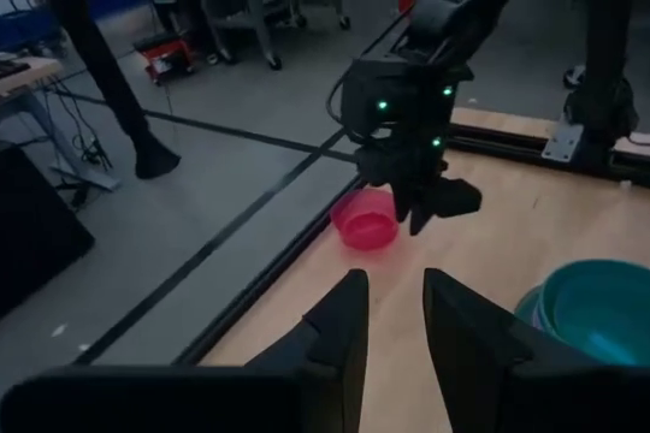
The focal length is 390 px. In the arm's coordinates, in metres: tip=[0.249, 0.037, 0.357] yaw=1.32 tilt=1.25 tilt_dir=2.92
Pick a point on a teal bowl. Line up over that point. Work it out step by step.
Teal bowl: at (615, 308)
Where the gripper would land: below the image
Error right in the image: about 0.227 m
Error up in the image: about 0.178 m
Image right, in the arm's axes = (cos(yaw), sin(yaw)) = (cos(1.32), sin(1.32)) = (0.248, 0.969)
Image up, in the arm's axes = (-sin(yaw), cos(yaw)) = (-0.969, 0.248)
Move = error right * image right + error up * image up = 0.227 * (0.248, 0.969) + 0.178 * (-0.969, 0.248) = (-0.116, 0.264) m
Target = tip + move = (0.249, 0.037) + (-0.116, 0.264) = (0.133, 0.301) m
Distance to move = sqrt((-0.116)^2 + 0.264^2) = 0.288 m
Already lined up (within 0.02 m)? 0.288 >= 0.02, so no
